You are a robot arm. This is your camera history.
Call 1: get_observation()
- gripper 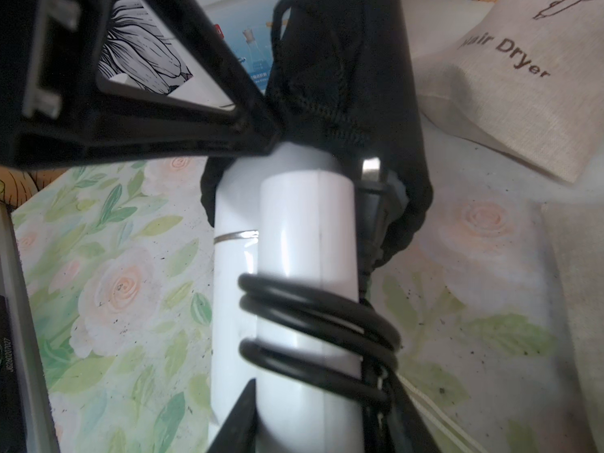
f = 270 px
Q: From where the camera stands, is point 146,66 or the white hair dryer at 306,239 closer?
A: white hair dryer at 306,239
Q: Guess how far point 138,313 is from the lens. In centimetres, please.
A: 27.7
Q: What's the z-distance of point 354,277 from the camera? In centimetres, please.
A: 8.0
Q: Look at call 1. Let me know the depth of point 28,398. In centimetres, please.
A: 26.4
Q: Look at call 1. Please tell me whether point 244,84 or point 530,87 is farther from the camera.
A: point 530,87
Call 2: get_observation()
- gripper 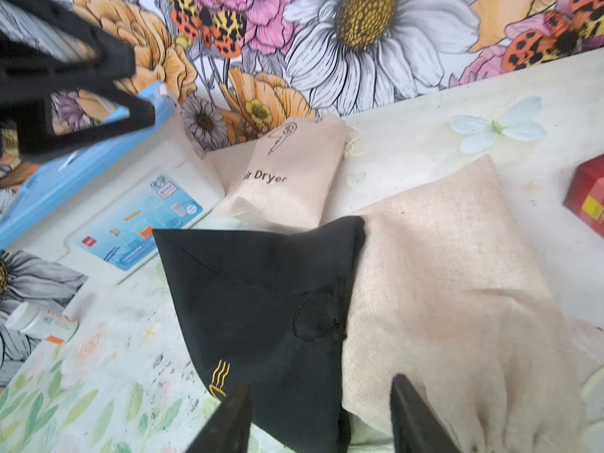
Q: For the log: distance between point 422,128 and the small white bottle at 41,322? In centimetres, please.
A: 66.0
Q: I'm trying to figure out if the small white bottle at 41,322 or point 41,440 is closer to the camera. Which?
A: point 41,440
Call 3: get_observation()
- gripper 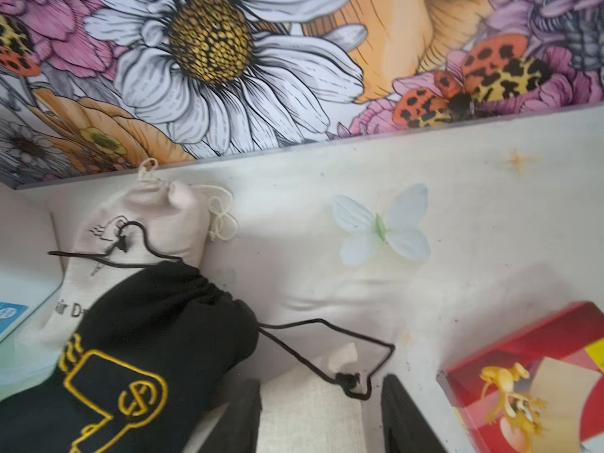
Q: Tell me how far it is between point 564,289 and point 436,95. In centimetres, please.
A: 22.5
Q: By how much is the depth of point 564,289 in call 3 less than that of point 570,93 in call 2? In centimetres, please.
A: 11.1
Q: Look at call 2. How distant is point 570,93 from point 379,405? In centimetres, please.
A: 40.5
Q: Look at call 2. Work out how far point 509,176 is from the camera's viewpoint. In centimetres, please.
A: 28.6
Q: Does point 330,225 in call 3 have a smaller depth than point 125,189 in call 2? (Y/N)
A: Y
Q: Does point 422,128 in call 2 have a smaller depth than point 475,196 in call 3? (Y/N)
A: N
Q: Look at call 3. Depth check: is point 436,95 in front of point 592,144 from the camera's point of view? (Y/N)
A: N
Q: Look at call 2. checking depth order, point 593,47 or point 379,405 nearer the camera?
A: point 379,405
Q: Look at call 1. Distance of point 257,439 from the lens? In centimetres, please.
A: 7.3
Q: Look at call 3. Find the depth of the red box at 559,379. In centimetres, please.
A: 15.3
